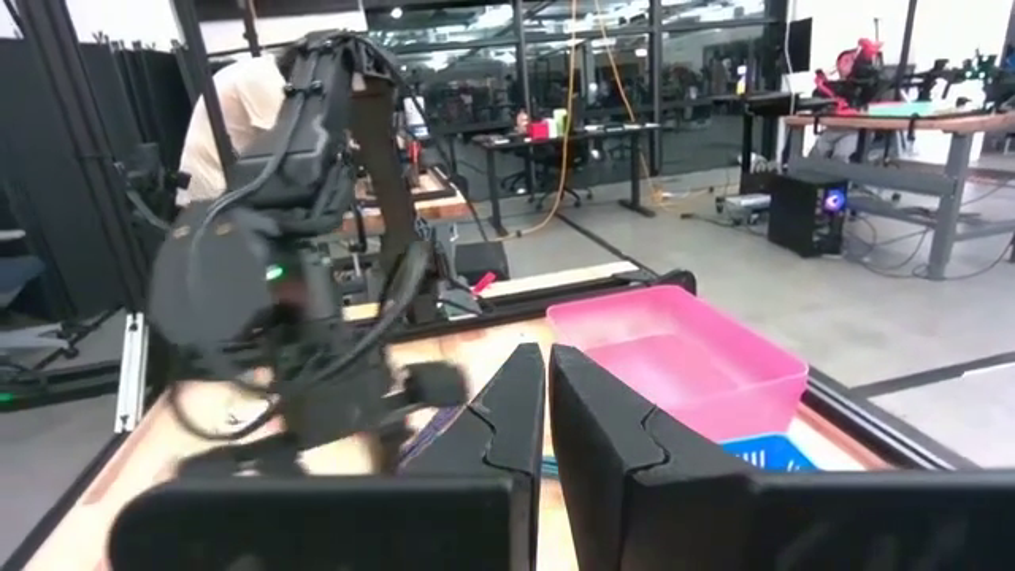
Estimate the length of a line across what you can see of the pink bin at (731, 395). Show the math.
Actual size ≈ 27.4 cm
Edge pixels: (589, 300), (790, 420)
Size in the image = √((790 − 589)² + (420 − 300)²) = 234 px
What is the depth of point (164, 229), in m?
0.66
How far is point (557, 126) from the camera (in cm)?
422.5
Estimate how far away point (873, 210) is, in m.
3.16
